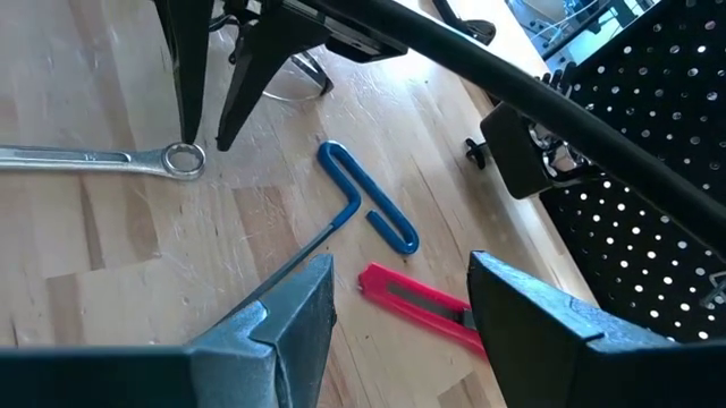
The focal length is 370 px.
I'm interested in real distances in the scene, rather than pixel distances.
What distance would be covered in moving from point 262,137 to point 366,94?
13.2 cm

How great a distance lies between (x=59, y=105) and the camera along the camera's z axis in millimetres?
182

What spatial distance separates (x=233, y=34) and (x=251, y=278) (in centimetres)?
19.0

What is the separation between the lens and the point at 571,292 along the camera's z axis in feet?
1.290

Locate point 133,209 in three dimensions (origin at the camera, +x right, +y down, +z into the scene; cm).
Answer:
(-11.7, 0.2, 18.0)

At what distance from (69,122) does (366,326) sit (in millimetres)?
194

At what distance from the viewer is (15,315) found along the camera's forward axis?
138mm

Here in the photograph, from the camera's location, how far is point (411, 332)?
24.3 cm

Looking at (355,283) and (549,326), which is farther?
(355,283)

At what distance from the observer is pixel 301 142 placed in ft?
0.875

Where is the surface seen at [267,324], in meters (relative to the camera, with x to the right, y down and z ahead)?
(-0.018, 0.021, 0.064)

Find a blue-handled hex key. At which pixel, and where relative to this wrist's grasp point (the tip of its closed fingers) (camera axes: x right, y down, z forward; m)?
[391, 235], offset (0.006, 0.003, 0.159)

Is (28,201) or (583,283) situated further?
(583,283)

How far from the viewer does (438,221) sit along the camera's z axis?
317 mm

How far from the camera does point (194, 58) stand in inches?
6.47

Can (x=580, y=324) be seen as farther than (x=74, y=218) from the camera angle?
No

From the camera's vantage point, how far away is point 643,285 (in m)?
0.348

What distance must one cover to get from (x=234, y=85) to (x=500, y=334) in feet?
0.551
